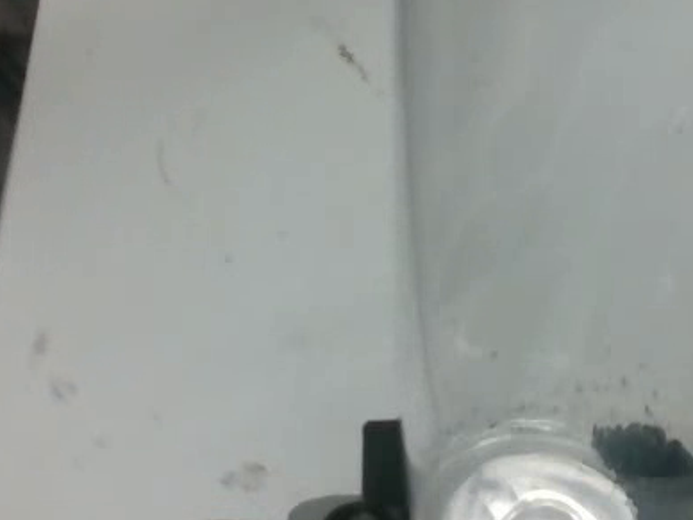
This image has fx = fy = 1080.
**Question:** How big is the depth gap between the surface at (122, 61) and the surface at (97, 397)?
**Answer:** Estimated 169mm.

**Question:** How big is the depth gap between the surface at (83, 174) and the surface at (41, 426)?
**Answer:** Estimated 110mm.

**Question:** How big is the depth gap between the surface at (168, 100) and the surface at (125, 322)?
**Answer:** Estimated 101mm.

**Question:** I want to know how far the surface at (358, 192) is from the camera.
**Answer:** Depth: 514mm.

**Question:** need distance the surface at (358, 192) to the surface at (122, 61)
**Answer:** I get 227mm.

**Question:** Estimate how far the surface at (41, 426) lies from the surface at (83, 174) in the physical scene.
**Answer:** That's roughly 166mm.

